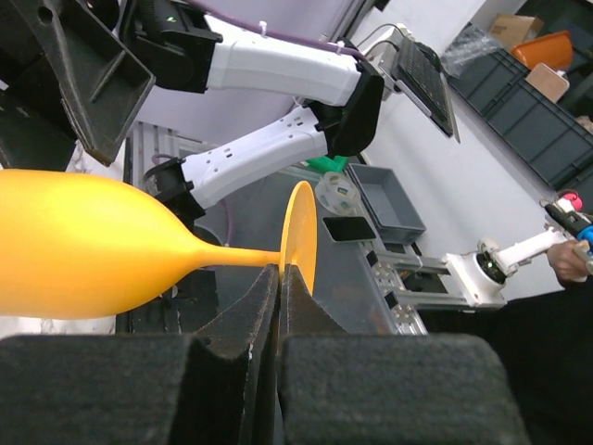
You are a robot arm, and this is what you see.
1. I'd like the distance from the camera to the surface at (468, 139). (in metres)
Around 2.41 metres.
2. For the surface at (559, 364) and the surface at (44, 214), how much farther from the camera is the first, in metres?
The surface at (559, 364) sits 0.67 metres further back.
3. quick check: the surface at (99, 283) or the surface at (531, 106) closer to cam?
The surface at (99, 283), I think.
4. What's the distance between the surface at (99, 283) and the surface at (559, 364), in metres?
About 1.00 metres, straight-line.
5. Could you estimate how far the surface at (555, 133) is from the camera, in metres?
I'd say 1.90 metres.
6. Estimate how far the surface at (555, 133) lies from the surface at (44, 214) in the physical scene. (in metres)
~2.33 metres
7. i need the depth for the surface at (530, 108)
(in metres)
That's 2.02 metres.
